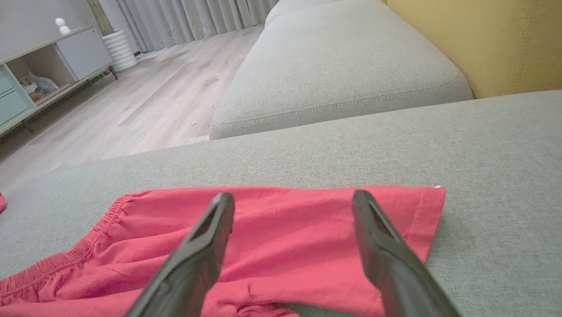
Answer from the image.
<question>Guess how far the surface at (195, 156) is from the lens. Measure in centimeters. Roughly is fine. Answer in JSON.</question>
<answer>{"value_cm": 45}</answer>
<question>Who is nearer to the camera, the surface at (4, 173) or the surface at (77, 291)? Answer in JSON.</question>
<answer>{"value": "surface at (77, 291)"}</answer>
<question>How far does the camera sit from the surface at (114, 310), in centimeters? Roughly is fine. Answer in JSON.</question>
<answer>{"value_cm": 21}</answer>
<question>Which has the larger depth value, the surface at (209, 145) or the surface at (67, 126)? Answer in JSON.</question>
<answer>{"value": "surface at (67, 126)"}</answer>
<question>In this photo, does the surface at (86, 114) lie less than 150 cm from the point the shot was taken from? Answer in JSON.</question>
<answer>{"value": false}</answer>
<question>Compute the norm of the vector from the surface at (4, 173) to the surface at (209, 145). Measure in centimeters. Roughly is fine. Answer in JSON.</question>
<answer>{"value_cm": 190}</answer>
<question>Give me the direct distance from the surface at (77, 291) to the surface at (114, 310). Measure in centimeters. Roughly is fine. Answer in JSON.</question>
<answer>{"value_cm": 5}</answer>
